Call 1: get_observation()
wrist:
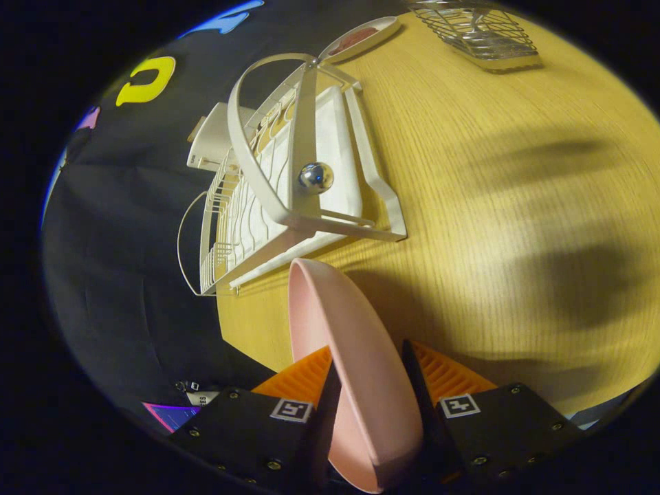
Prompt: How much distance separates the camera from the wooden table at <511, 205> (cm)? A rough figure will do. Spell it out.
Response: Ten centimetres

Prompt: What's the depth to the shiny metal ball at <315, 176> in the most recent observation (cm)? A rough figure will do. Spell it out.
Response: Nine centimetres

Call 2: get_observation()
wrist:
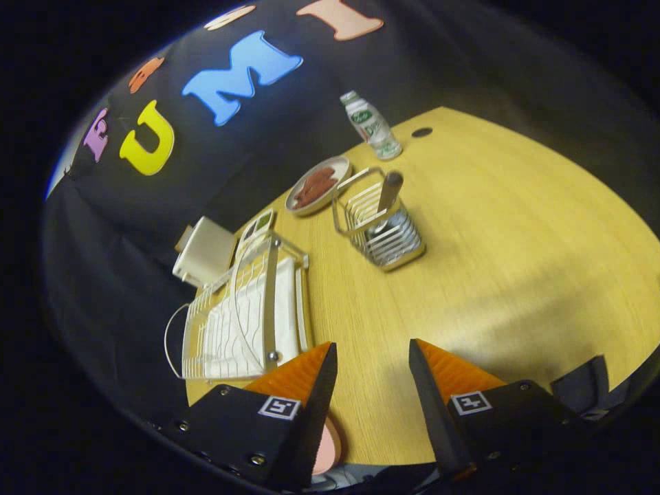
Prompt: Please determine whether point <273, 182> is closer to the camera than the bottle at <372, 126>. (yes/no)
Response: No

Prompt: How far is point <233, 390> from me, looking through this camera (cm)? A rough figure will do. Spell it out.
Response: Seven centimetres

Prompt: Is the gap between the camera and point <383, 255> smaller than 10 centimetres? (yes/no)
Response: No

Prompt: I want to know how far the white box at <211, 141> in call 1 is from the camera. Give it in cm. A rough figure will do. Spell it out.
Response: Forty-one centimetres

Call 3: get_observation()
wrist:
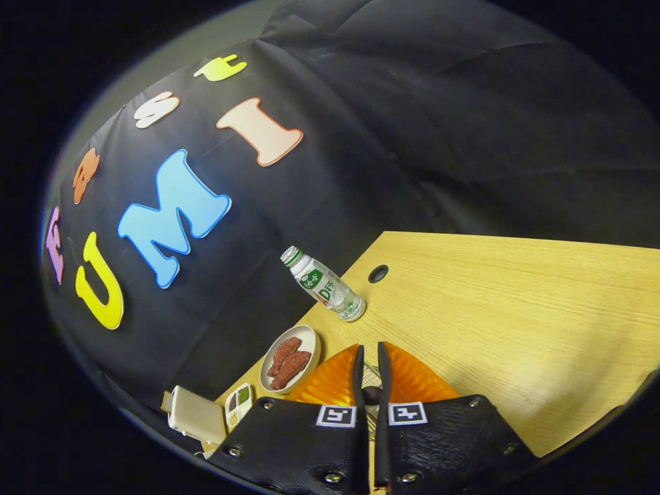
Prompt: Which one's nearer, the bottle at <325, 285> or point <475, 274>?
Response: Point <475, 274>

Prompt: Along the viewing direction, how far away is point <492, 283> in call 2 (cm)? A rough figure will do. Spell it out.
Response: Eighteen centimetres

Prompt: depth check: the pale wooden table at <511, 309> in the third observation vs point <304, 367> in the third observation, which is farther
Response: Point <304, 367> in the third observation

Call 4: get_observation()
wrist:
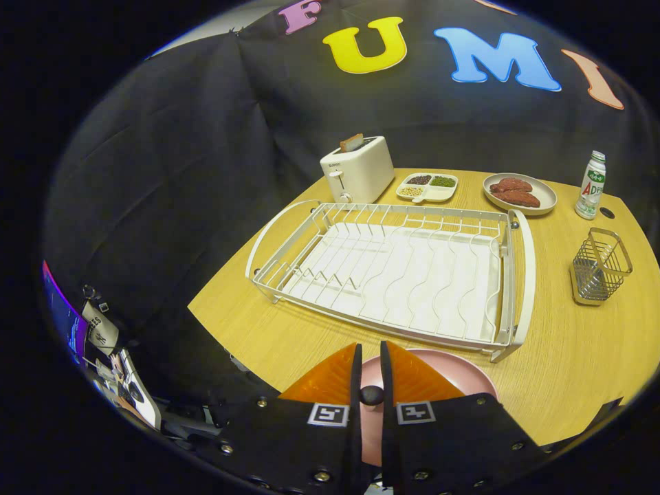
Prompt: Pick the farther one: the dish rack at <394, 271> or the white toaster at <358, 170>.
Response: The white toaster

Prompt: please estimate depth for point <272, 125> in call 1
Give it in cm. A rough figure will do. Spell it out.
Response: Thirty-nine centimetres

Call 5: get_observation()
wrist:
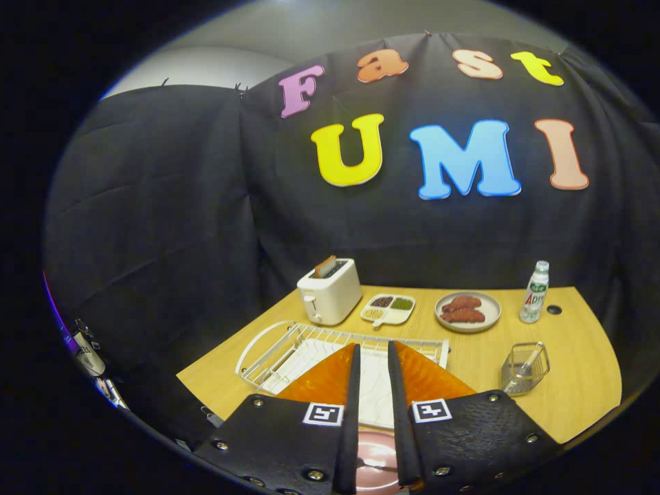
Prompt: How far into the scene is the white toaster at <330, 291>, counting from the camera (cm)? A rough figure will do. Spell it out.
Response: Sixty-two centimetres

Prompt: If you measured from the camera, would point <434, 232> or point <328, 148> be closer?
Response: Point <434, 232>

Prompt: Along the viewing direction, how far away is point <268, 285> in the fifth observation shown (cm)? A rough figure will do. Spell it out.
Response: One hundred twenty centimetres

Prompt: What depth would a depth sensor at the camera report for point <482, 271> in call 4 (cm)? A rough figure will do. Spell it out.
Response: Twenty-nine centimetres

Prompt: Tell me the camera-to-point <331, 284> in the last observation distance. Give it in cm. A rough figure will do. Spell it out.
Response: Sixty-three centimetres

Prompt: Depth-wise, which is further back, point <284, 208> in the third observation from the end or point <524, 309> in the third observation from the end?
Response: Point <284, 208> in the third observation from the end

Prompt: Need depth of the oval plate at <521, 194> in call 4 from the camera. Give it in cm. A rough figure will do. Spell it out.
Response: Thirty-nine centimetres

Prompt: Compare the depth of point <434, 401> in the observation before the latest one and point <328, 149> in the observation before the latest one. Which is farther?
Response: Point <328, 149> in the observation before the latest one

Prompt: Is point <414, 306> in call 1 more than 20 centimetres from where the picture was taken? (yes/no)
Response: No

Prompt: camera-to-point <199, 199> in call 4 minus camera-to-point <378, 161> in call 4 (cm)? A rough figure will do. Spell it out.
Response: Twenty-six centimetres

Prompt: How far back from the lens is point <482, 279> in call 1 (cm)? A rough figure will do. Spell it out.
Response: Eleven centimetres

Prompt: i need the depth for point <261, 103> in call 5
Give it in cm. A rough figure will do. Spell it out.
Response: Ninety centimetres

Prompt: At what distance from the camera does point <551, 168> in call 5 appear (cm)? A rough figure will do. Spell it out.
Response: Forty-two centimetres

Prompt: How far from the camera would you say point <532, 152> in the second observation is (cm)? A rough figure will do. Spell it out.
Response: Twenty-one centimetres

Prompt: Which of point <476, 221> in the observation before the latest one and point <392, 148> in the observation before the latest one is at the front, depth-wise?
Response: Point <476, 221> in the observation before the latest one

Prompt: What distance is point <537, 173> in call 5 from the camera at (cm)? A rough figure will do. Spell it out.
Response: Forty-six centimetres

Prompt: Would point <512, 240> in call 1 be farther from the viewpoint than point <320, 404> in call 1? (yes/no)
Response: Yes

